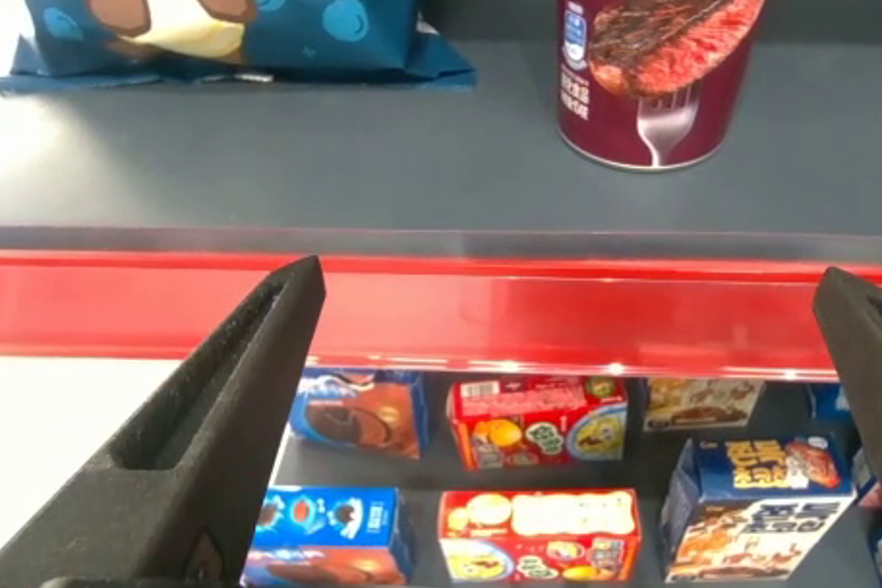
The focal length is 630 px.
**What's the z-distance of the red can at (658, 20) from the camera?
1. 185 mm 2. 97 mm**
1

**Give me a length estimate for the red box at (554, 534).
1. 142 mm 2. 96 mm**
1

**Between the red box at (554, 534) and the red can at (658, 20), what's the distance?
1. 177 mm 2. 358 mm 3. 1456 mm 4. 722 mm**
2

